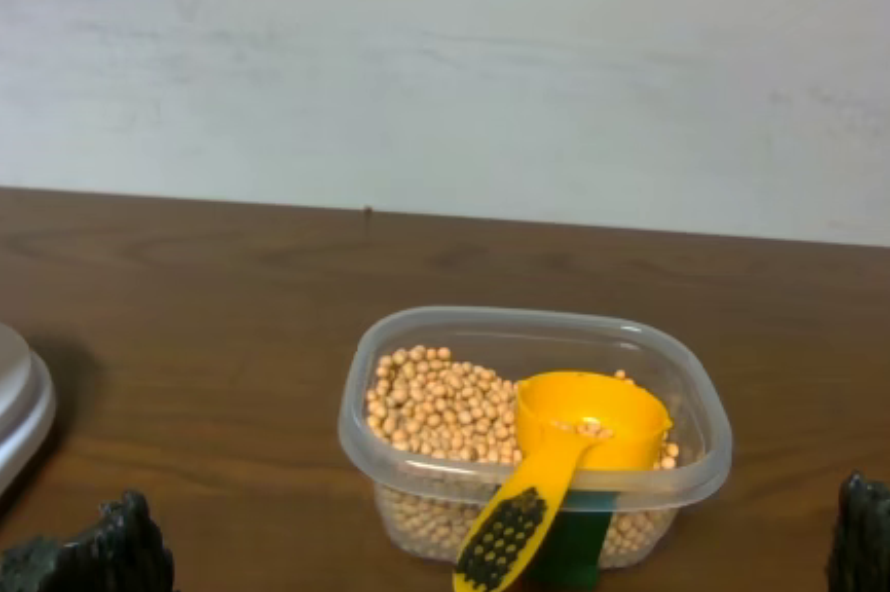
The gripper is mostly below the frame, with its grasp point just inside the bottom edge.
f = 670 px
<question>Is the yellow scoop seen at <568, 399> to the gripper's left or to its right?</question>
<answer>The answer is right.</answer>
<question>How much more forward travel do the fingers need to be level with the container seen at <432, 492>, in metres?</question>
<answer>0.119 m from the fingertips.</answer>
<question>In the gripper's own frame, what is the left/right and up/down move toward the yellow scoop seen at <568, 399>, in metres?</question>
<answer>It's 0.038 m right and 0.091 m down.</answer>
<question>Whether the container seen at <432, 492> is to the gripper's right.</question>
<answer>No</answer>
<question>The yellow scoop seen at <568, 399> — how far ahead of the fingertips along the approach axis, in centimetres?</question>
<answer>19.7 cm along the approach axis.</answer>
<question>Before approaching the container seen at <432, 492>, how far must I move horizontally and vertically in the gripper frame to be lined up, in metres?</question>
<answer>You'd move 0.019 m left and 0.082 m down.</answer>
